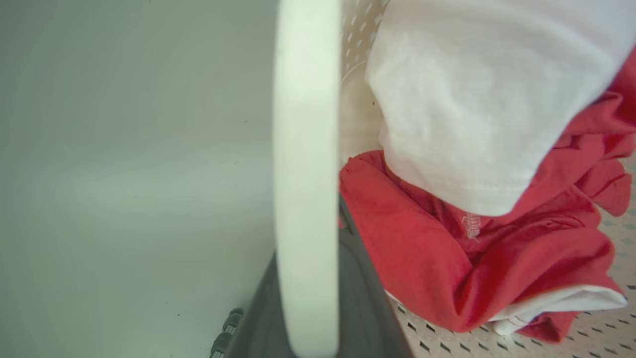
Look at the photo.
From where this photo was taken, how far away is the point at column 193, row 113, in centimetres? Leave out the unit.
38.0

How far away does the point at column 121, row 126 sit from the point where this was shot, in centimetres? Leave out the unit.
37.1

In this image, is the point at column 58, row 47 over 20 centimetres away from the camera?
yes

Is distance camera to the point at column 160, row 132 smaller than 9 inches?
no

